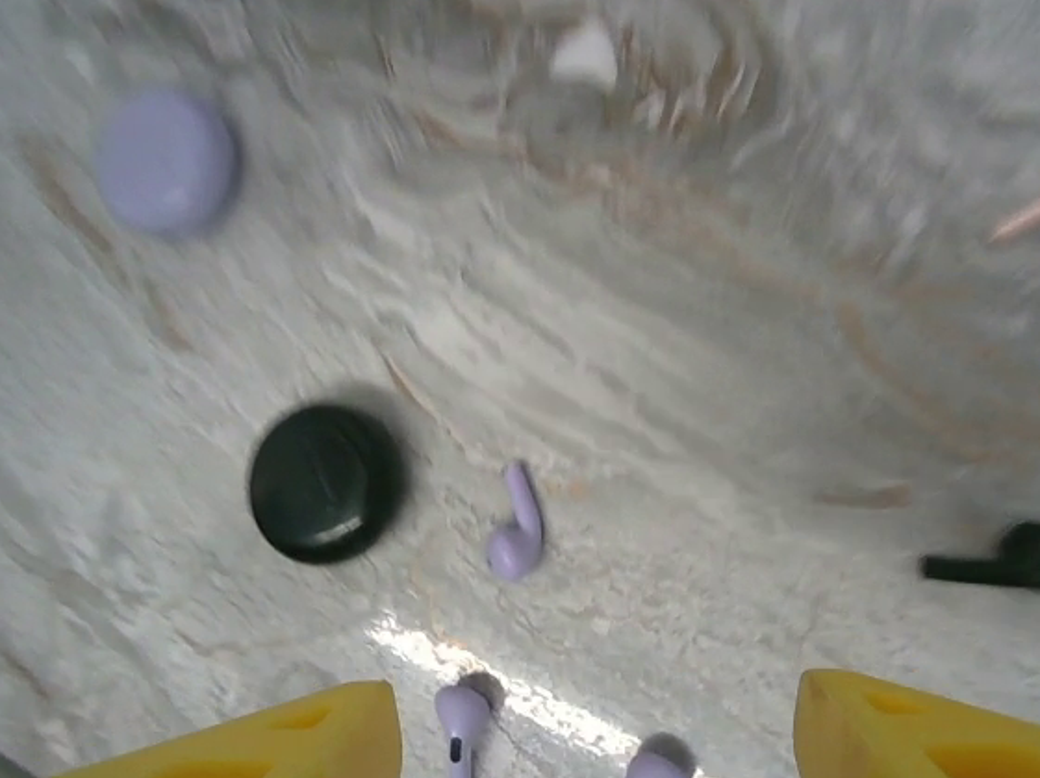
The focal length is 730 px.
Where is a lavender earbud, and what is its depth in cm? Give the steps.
Location: (518, 545)
Edge pixels: (515, 462), (515, 578)
Apparent size = 578 - 462 = 116 px
True size ≈ 3.3 cm
Depth = focal length × true size / apparent size = 730 × 3.3 / 116 = 20.8 cm
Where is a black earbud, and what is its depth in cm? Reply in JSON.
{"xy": [1037, 560], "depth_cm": 16.5}
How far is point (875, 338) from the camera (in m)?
0.18
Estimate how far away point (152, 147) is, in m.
0.23
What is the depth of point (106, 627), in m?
0.25
